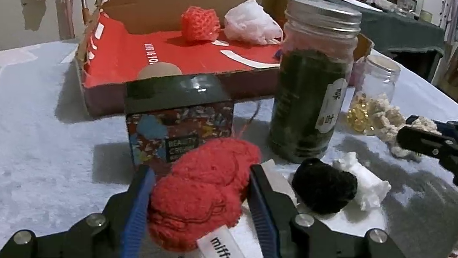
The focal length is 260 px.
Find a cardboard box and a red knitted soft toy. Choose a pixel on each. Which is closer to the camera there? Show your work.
Cardboard box: at (136, 31), depth ≈ 45.4 cm
Red knitted soft toy: at (199, 23), depth ≈ 38.7 cm
Comparison: 38.7 < 45.4
Closer: red knitted soft toy
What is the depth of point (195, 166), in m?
0.11
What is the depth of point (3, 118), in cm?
22.9
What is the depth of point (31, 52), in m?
0.39
